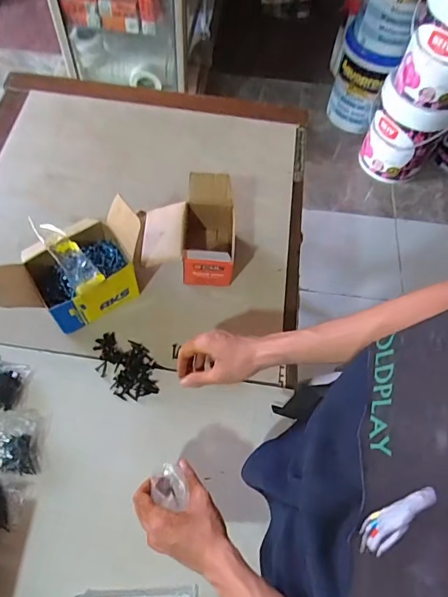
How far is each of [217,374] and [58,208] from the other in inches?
20.04

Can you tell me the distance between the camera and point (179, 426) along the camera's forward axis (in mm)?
654

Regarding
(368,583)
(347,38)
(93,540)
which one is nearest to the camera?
(368,583)

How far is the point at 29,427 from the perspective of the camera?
62.0 centimetres

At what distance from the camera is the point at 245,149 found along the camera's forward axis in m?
0.947

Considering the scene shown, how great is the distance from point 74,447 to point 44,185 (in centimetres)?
52.3

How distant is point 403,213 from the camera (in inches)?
76.83

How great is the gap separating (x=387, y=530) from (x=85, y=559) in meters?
0.456

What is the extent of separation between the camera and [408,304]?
449mm

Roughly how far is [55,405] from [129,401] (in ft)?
0.369

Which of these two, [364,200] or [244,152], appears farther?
[364,200]

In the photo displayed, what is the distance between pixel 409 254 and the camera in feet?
5.808

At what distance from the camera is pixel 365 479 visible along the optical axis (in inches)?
12.18

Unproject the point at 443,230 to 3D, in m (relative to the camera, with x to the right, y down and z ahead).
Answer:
(0.901, -0.278, 1.837)

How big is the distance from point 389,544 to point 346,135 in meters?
2.116

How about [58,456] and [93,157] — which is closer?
[58,456]

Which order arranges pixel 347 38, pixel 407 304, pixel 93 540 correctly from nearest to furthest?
1. pixel 407 304
2. pixel 93 540
3. pixel 347 38

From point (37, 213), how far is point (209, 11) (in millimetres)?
1756

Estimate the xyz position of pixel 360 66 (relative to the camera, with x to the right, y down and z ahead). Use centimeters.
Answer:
(57.2, -97.4, 189.8)

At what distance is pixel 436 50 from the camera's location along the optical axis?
4.866 ft

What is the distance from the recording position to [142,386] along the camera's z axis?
667 millimetres

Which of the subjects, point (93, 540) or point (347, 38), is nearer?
point (93, 540)

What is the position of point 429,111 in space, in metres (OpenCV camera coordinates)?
(0.747, -0.681, 1.646)
